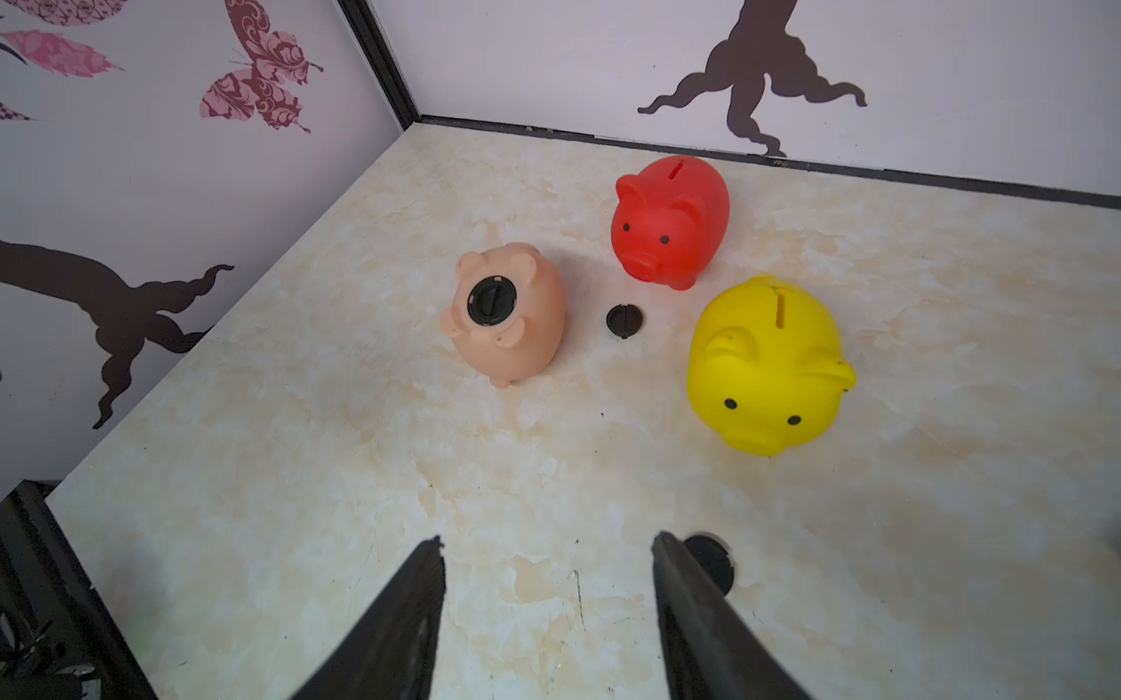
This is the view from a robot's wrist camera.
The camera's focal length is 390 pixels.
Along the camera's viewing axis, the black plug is 13.1 inches out.
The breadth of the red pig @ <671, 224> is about 4.0 inches.
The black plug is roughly 1.6 inches across.
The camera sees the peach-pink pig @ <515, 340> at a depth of 12.1 inches.
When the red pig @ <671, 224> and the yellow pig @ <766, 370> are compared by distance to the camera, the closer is the yellow pig.
